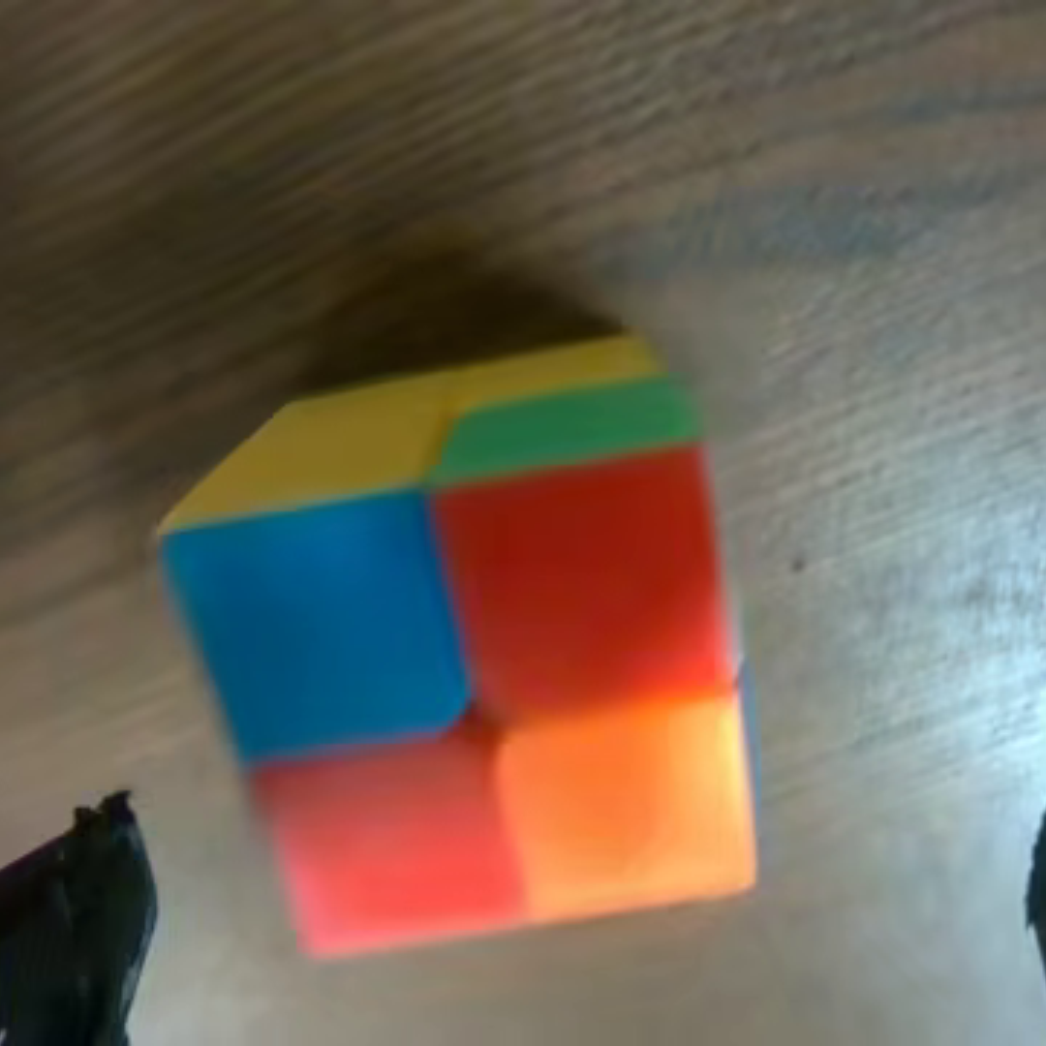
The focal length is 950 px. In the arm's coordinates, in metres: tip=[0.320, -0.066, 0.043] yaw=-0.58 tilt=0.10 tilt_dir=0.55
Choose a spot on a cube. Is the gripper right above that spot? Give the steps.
Cube: at (443, 568)
Spot straight below the gripper: (564, 861)
Gap right in the image ≈ -0.011 m
Gap up in the image ≈ 0.032 m
Image right, in the arm's axes = (cos(yaw), sin(yaw)) = (cos(-0.58), sin(-0.58)) = (0.836, -0.548)
Image up, in the arm's axes = (-sin(yaw), cos(yaw)) = (0.548, 0.836)
Move = gap right × image right + gap up × image up = -0.011 × (0.836, -0.548) + 0.032 × (0.548, 0.836) = (0.008, 0.033) m
New position = tip + move = (0.320, -0.066) + (0.008, 0.033) = (0.328, -0.033) m
Distance to move = √(0.008² + 0.033²) = 0.034 m
Lined up (within 0.02 m)? 0.034 ≥ 0.02, so no
